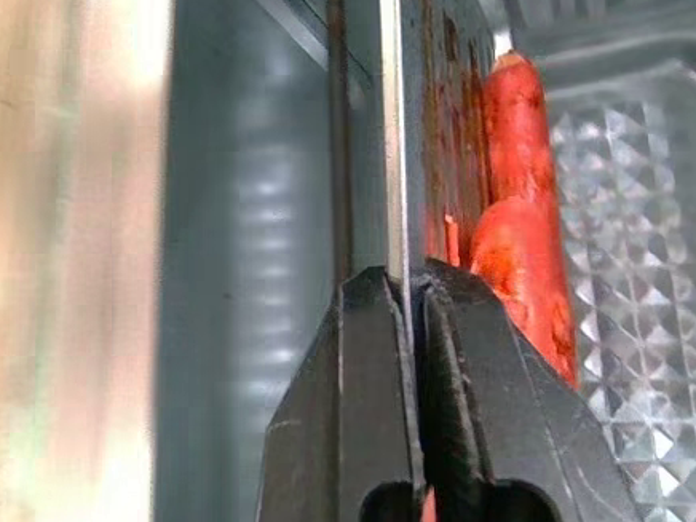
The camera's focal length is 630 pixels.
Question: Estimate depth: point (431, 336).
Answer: 3.0 inches

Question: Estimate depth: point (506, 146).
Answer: 6.4 inches

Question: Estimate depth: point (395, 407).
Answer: 2.6 inches

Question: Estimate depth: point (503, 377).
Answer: 2.7 inches

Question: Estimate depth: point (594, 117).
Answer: 11.1 inches

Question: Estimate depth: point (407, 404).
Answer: 2.6 inches

